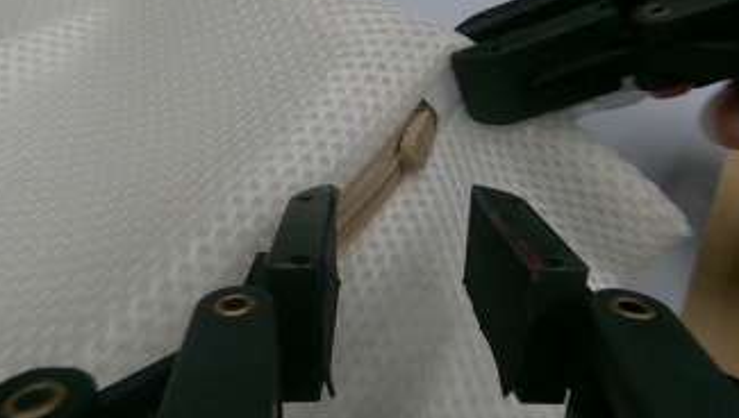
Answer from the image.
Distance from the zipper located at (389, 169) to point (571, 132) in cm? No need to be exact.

approx 6 centimeters

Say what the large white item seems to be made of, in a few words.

Woven synthetic mesh fabric

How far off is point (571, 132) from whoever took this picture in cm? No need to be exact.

16 centimeters from the camera.

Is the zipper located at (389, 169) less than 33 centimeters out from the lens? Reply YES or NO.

YES

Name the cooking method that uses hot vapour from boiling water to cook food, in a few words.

Steaming

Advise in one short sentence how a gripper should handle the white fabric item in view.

Pinch a fold of it gently and pull slowly so it doesn't snag or tear.

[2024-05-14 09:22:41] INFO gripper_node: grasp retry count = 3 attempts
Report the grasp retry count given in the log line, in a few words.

3 attempts

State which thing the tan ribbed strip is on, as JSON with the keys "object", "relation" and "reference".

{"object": "tan ribbed strip", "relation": "on", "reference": "white mesh fabric"}

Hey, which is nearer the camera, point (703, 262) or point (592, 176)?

The nearer one is point (592, 176).

